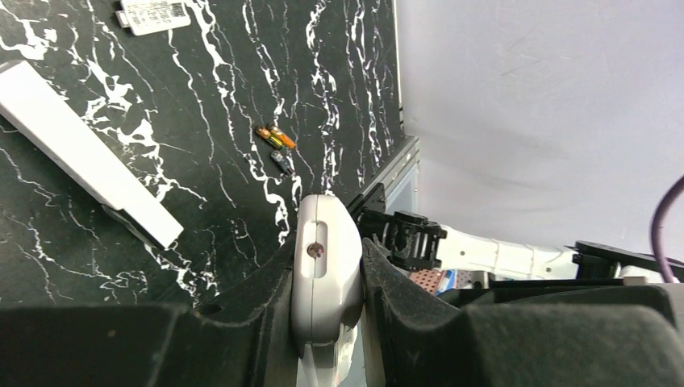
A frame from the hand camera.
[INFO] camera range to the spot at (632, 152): 58.4 cm
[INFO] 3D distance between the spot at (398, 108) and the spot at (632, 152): 40.8 cm
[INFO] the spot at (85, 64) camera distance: 23.4 cm
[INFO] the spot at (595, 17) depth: 51.9 cm
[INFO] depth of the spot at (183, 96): 29.9 cm
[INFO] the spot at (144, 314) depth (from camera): 3.3 cm
